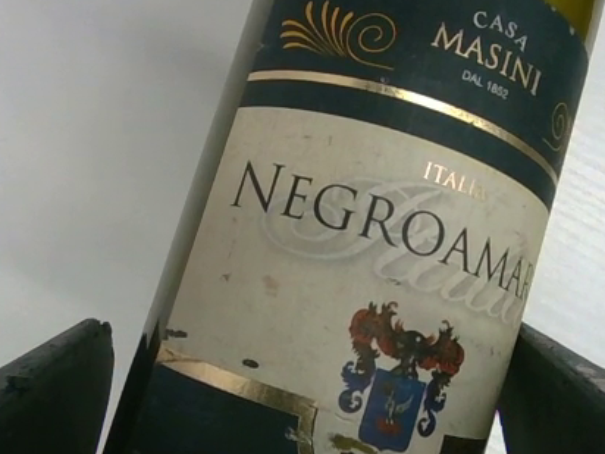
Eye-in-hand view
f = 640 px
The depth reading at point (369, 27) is 10.9 centimeters.
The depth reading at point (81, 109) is 26.8 centimeters.
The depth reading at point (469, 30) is 10.9 centimeters.
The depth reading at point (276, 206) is 10.5 centimeters.
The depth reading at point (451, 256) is 10.5 centimeters.
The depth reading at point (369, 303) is 10.1 centimeters.
